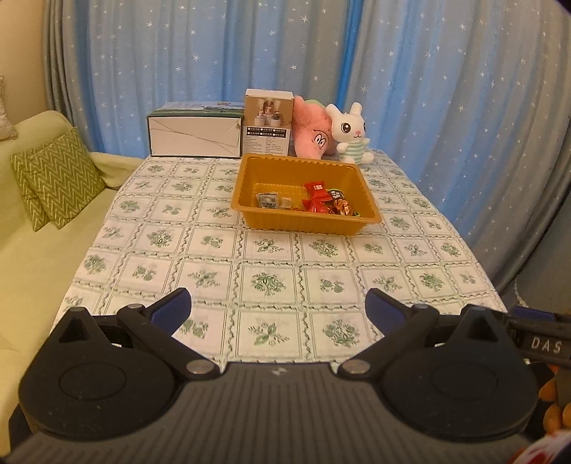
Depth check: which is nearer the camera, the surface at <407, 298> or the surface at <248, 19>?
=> The surface at <407, 298>
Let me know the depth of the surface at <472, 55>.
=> 63.3cm
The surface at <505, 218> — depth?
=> 94.2cm
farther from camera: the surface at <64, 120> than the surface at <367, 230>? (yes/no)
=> Yes
